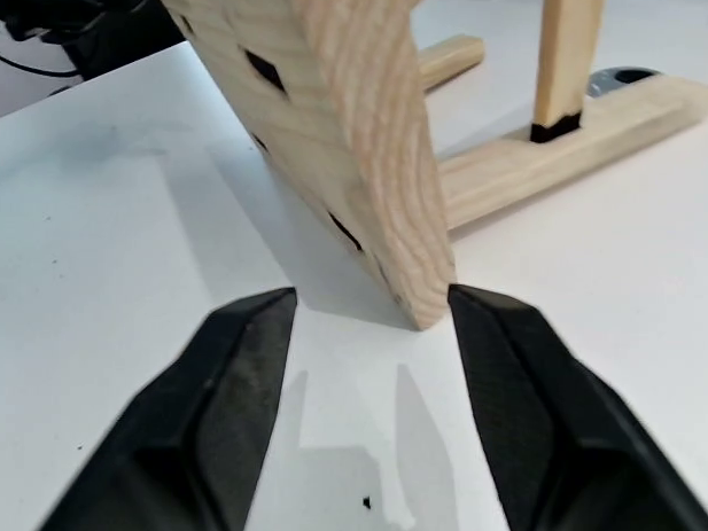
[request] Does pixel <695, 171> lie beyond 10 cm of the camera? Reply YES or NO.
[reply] YES
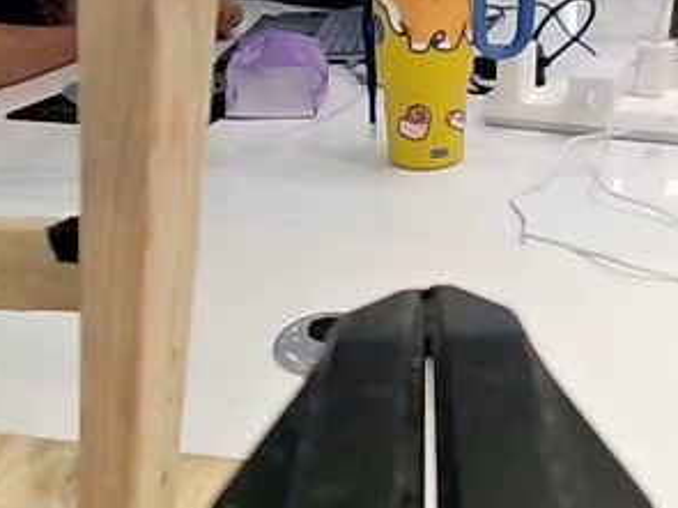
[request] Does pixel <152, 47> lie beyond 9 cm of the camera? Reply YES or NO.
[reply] YES
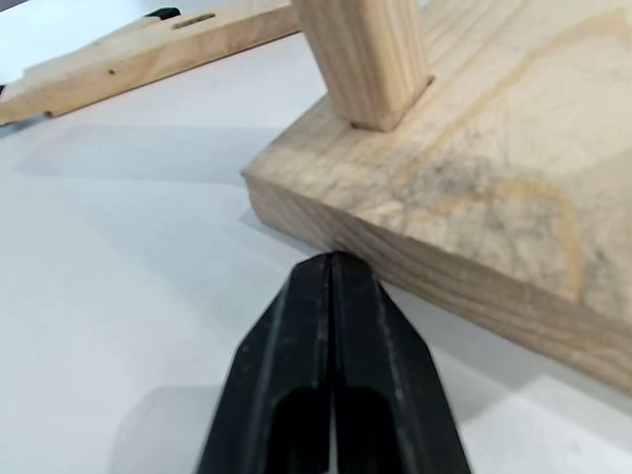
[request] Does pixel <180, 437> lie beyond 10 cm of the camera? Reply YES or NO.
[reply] NO
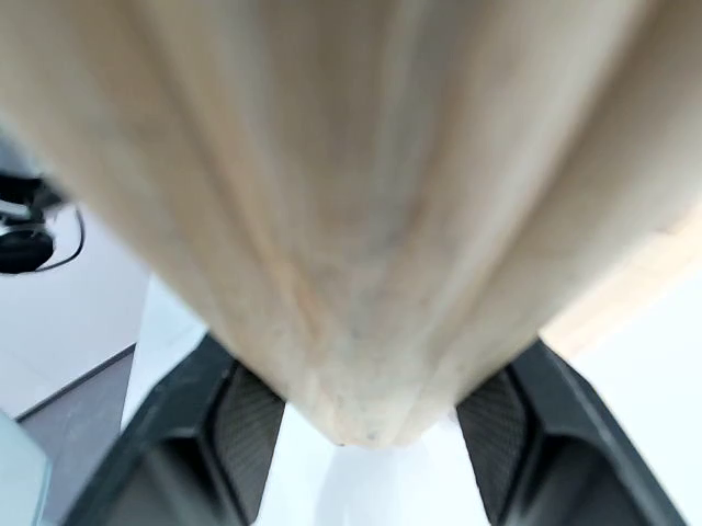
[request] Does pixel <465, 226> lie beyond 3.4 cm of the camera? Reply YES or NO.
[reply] YES
